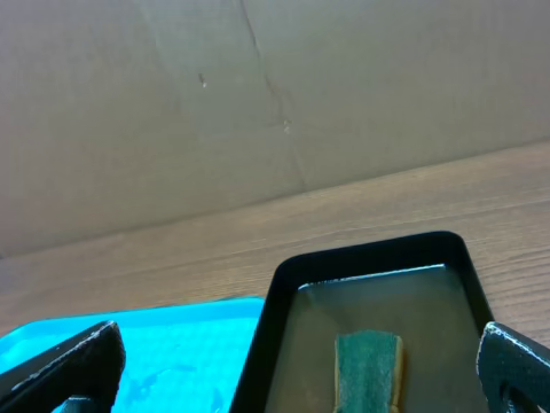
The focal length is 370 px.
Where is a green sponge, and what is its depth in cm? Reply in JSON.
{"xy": [369, 350], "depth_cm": 27.3}
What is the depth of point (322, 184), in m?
0.649
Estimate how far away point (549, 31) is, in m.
0.487
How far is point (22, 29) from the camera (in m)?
0.584
